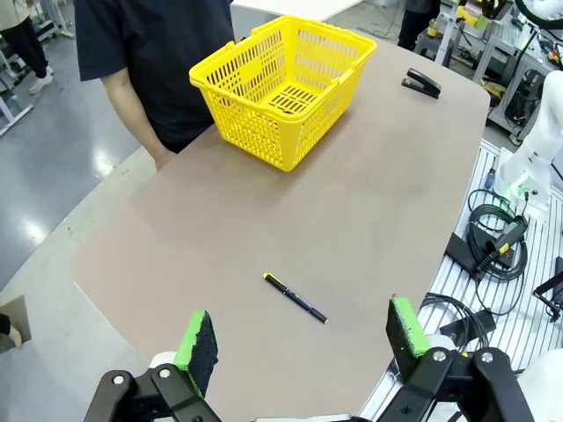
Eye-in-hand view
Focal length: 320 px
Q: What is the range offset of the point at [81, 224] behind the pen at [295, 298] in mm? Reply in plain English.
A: The depth offset of the point at [81, 224] relative to the pen at [295, 298] is 1083 mm.
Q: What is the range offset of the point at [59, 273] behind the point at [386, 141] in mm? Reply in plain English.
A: The depth offset of the point at [59, 273] relative to the point at [386, 141] is 713 mm.
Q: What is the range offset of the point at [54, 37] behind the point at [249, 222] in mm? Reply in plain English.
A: The depth offset of the point at [54, 37] relative to the point at [249, 222] is 2621 mm.
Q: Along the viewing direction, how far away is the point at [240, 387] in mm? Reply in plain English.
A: The point at [240, 387] lies at roughly 447 mm from the camera.
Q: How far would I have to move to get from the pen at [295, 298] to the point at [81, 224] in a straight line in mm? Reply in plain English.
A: The estimated distance from the point at [81, 224] to the pen at [295, 298] is 1601 mm.
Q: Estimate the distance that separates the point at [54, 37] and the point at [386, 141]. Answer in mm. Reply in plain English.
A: In the real scene, the point at [54, 37] and the point at [386, 141] are separated by 4902 mm, point to point.
